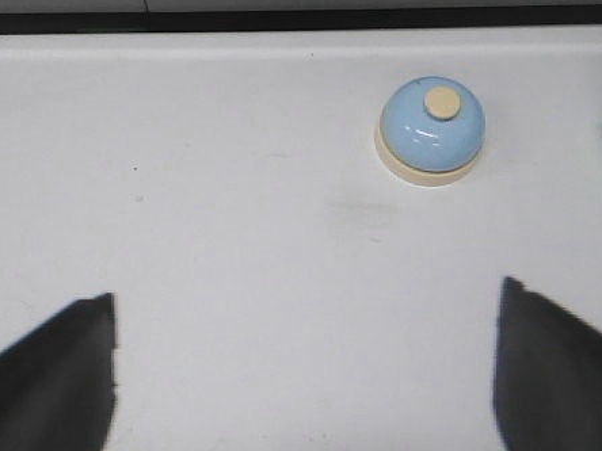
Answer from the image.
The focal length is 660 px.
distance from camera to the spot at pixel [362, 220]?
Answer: Maybe 37.7 cm.
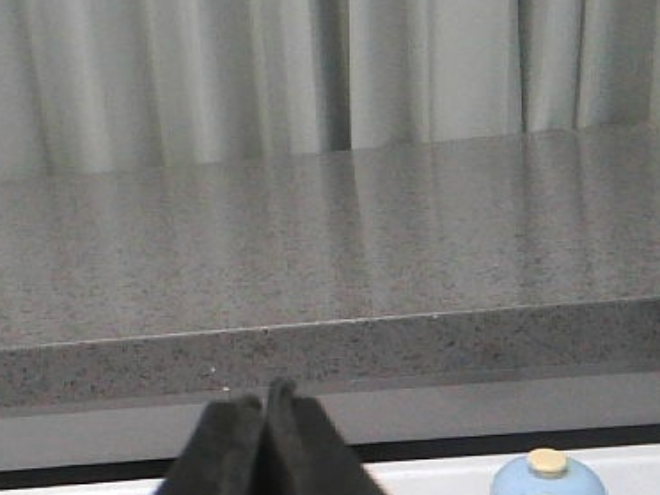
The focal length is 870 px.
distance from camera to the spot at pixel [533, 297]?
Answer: Maybe 53.3 cm.
